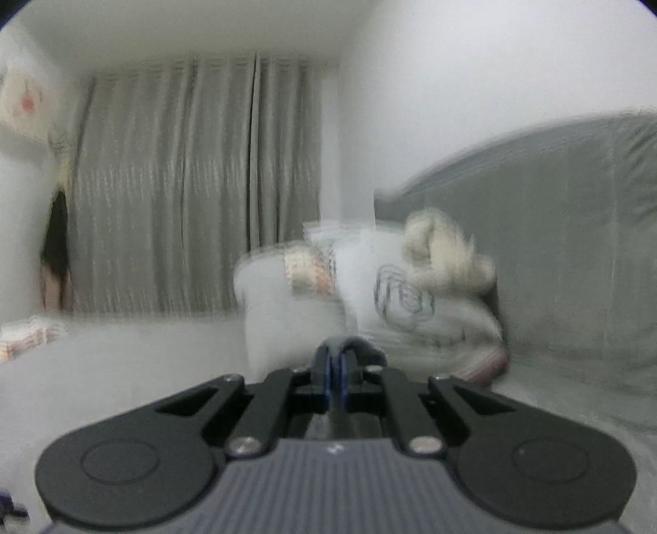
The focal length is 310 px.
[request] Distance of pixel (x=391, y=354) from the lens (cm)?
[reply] Roughly 58.9 cm from the viewpoint.
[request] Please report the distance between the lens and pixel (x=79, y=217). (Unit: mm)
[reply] Looks like 1946 mm.
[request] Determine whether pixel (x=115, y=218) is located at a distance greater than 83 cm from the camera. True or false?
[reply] True.
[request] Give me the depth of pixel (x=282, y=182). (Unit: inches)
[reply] I'd say 96.7 in.
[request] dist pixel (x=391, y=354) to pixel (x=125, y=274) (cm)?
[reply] roughly 242.9 cm
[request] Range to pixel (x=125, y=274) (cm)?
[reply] 212.6 cm or so.
